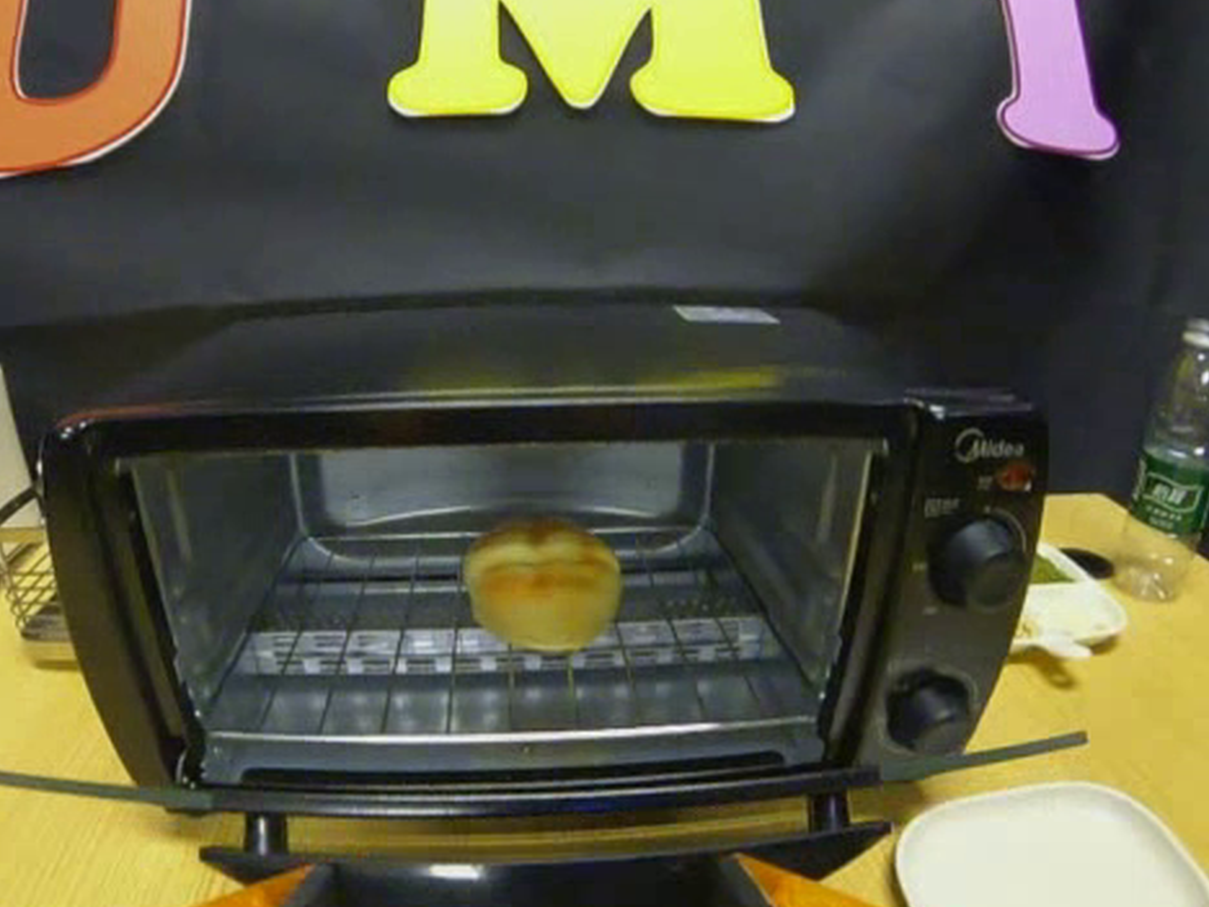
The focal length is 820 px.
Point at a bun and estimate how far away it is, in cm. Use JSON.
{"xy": [536, 572], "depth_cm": 32.2}
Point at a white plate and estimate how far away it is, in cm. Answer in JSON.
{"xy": [1052, 877], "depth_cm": 24.9}
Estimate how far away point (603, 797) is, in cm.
27.6
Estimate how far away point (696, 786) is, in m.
0.28
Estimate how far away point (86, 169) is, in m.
0.52
